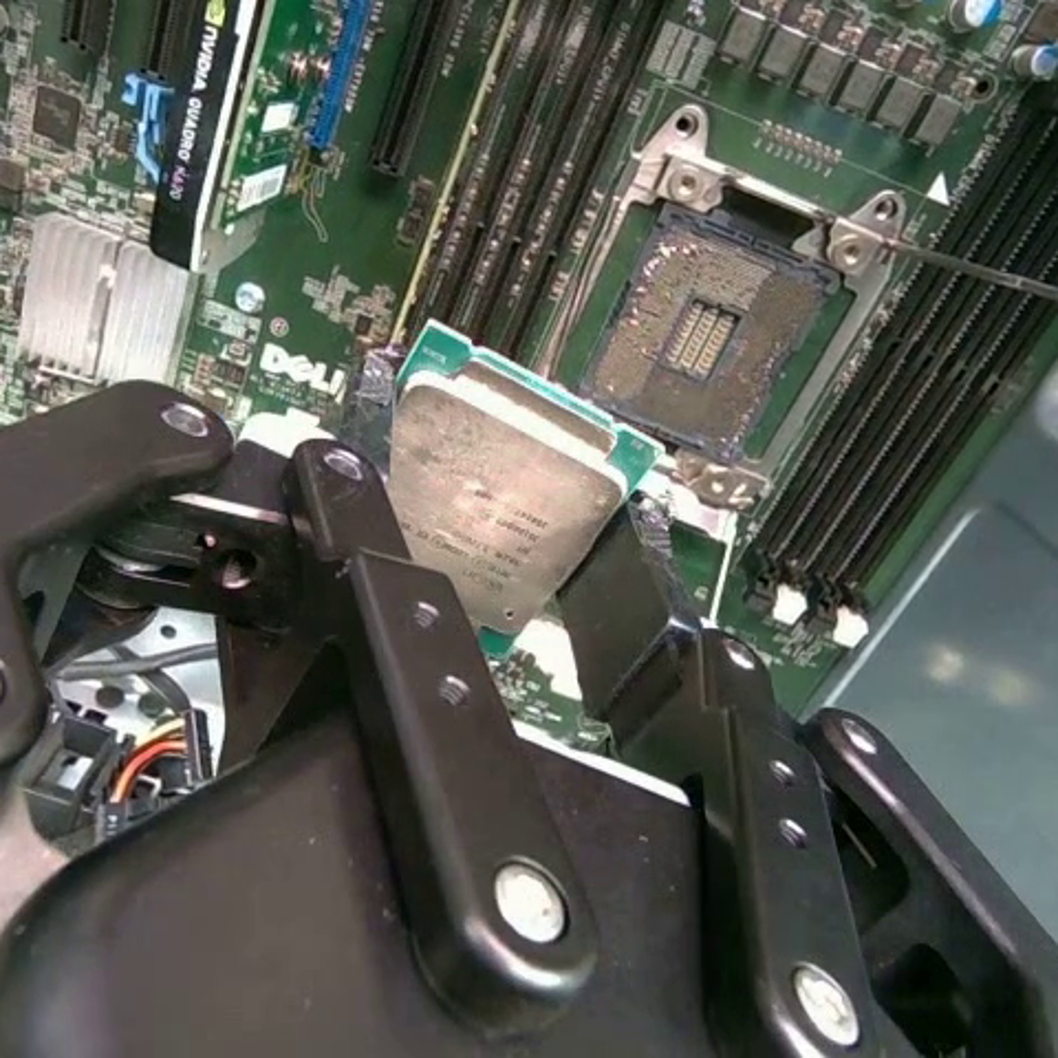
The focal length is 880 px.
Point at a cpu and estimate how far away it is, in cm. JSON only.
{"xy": [508, 492], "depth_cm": 15.3}
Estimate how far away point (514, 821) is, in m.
0.070
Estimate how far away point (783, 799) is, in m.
0.094
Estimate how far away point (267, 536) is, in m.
0.109
